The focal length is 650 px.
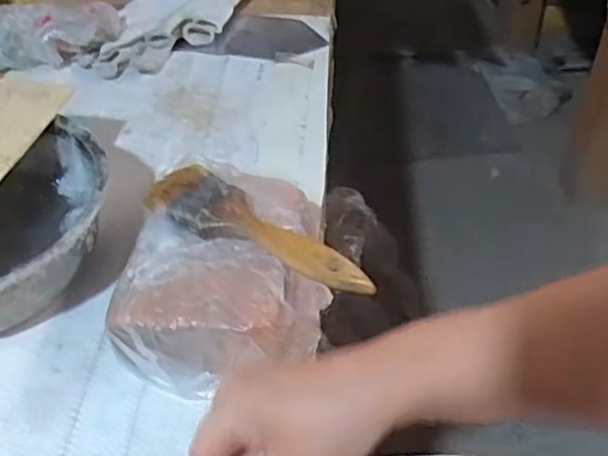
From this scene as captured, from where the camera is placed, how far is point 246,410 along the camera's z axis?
1.041 feet

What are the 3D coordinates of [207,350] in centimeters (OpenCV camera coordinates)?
(-6.1, 7.7, 40.7)

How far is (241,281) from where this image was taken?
416 millimetres

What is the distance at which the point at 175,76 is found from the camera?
733mm

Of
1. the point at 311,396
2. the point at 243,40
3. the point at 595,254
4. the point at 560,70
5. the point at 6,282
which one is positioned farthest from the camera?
the point at 560,70

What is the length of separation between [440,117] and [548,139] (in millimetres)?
289

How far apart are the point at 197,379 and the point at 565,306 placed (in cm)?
22.6

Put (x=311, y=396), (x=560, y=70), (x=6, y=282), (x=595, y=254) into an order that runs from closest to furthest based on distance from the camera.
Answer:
(x=311, y=396)
(x=6, y=282)
(x=595, y=254)
(x=560, y=70)

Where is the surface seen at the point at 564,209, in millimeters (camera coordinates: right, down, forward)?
(626, -44, 1620)

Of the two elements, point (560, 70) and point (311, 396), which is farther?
point (560, 70)

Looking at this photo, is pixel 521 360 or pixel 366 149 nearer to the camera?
pixel 521 360

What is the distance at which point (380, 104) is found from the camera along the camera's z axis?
72.85 inches

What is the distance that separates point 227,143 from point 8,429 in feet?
1.11

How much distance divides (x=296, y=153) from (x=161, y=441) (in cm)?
31.3

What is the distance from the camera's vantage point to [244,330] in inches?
15.45

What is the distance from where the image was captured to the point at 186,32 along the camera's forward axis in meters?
0.77

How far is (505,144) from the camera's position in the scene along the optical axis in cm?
180.7

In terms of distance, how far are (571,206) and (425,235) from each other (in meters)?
0.35

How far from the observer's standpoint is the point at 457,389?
32.5 cm

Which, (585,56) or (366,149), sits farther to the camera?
(585,56)

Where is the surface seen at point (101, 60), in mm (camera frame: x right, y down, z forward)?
(-234, -194, 741)

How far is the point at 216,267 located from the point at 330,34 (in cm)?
47.0

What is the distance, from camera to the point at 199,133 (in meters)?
0.66
